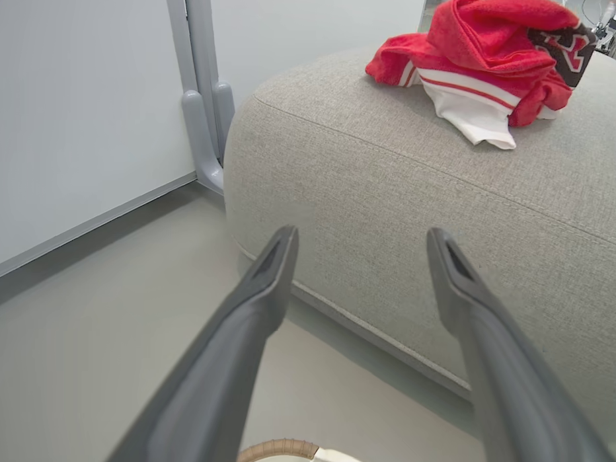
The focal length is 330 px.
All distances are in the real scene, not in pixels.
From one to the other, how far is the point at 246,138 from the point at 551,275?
34.2 centimetres

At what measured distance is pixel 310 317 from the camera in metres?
0.536

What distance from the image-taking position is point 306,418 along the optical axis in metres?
0.418

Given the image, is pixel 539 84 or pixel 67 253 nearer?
pixel 539 84

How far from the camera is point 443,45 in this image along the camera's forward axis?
0.261 metres

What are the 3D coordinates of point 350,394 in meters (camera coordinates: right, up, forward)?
(0.060, -0.224, 0.444)

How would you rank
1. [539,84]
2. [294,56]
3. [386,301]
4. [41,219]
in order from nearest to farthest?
[539,84] → [386,301] → [41,219] → [294,56]

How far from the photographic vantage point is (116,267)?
1.888 feet

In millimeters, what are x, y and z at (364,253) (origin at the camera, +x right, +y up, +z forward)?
(61, -24, 340)

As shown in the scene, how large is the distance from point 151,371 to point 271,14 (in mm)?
668

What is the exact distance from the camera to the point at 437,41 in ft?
0.867

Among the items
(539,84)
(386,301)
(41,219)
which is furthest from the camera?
(41,219)

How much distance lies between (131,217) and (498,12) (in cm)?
67.5

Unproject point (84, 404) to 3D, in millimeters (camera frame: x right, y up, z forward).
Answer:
(-256, -200, 404)

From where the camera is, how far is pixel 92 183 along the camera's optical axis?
1.849ft

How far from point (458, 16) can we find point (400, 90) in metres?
0.113

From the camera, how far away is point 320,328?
0.522 meters

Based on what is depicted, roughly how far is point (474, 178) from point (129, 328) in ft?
1.599

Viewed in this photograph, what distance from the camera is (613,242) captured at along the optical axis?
0.714 feet

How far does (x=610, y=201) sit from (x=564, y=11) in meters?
0.161

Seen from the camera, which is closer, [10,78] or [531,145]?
[531,145]

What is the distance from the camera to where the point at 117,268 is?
0.573 metres

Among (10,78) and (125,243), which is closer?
(10,78)
